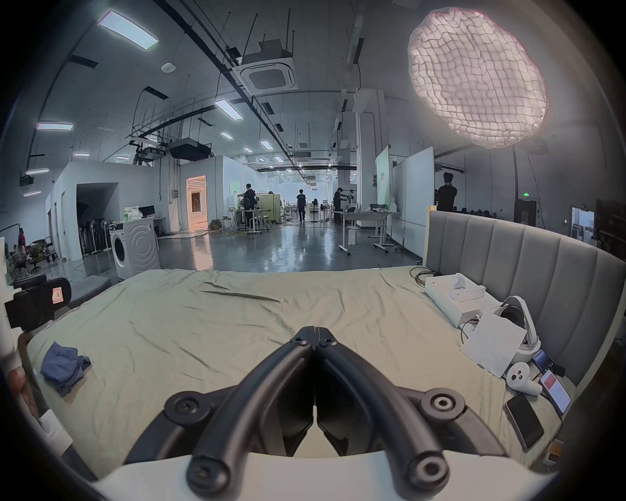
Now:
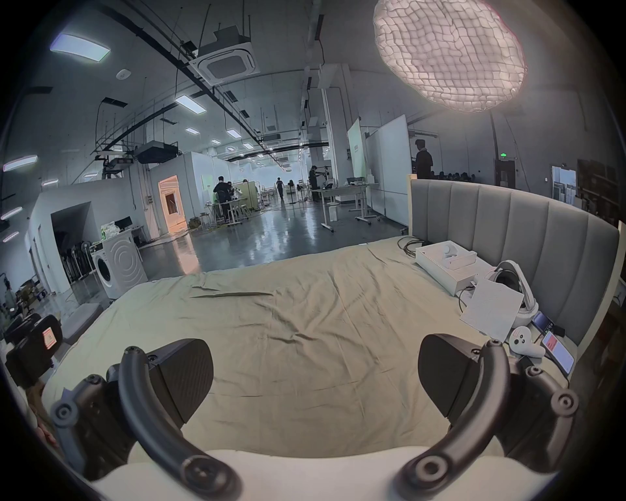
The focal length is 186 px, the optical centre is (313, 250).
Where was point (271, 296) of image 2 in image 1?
[278, 302]
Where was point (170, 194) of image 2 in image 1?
[196, 192]
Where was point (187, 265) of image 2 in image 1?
[201, 264]
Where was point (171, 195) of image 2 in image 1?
[197, 193]
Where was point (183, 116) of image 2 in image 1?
[220, 120]
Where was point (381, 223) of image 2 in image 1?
[398, 253]
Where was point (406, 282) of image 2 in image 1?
[412, 309]
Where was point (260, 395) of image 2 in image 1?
hidden
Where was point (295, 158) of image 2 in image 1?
[323, 178]
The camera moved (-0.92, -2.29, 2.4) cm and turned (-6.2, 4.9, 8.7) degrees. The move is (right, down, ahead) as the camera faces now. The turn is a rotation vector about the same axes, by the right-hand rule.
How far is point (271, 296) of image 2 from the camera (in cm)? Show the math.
Same point in image 1: (278, 302)
Lens distortion: small
With the camera's turn undone = (278, 302) rotated by (6.2, -4.9, -8.7) degrees = (269, 287)
Parallax in y = 287 − 296 = -9 px, too small to triangulate
Depth ≈ 68.1 cm
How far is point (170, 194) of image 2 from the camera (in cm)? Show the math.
Same point in image 1: (196, 192)
Lens distortion: too large to triangulate
Depth ≈ 585.2 cm
